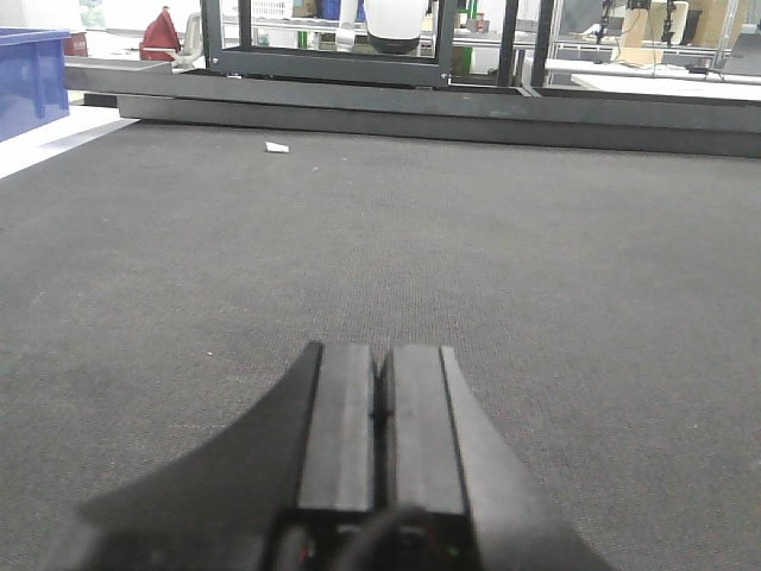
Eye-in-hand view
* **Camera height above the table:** 21.0 centimetres.
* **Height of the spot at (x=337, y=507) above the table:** 15.1 centimetres.
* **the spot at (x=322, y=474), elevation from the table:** 15.1 centimetres.
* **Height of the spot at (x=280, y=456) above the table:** 15.3 centimetres.
